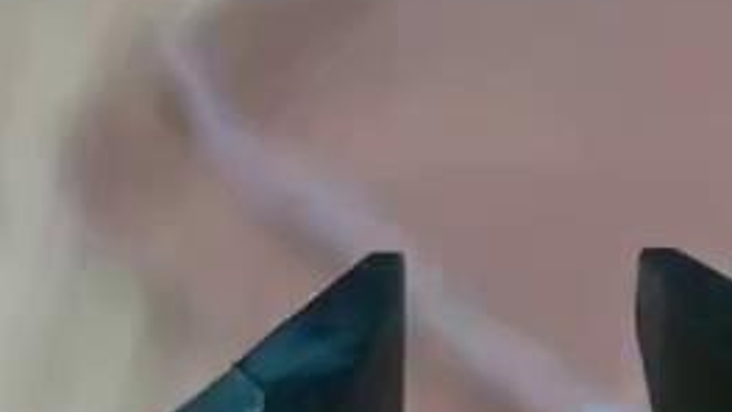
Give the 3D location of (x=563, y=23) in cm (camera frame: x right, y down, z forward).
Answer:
(5.7, -5.3, 25.5)

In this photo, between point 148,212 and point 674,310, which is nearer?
point 674,310

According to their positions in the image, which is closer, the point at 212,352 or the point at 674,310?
the point at 674,310

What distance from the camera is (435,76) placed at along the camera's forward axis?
25.3cm

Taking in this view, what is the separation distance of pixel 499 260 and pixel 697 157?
60 mm

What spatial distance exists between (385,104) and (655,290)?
16.0 cm

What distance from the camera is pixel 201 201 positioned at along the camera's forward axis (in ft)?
0.81

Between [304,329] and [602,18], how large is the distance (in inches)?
7.76

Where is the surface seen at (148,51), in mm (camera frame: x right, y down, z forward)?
(-63, -46, 269)

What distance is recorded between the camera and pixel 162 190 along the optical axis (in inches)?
9.86

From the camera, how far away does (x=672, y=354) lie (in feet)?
0.31

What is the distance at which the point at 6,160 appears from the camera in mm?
260

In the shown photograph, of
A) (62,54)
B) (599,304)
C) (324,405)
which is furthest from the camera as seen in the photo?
(62,54)

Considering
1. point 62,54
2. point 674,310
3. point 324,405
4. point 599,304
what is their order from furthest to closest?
point 62,54, point 599,304, point 674,310, point 324,405

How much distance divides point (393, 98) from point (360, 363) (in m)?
0.18

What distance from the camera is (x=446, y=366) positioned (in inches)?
8.71

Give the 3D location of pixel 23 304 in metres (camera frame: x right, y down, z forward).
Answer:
(-0.088, 0.025, 0.242)

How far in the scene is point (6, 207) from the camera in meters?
0.25

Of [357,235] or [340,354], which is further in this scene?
[357,235]

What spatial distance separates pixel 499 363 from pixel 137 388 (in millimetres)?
89

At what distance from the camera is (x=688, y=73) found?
244mm

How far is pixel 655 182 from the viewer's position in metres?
0.23

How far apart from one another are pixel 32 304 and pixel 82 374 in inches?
0.96
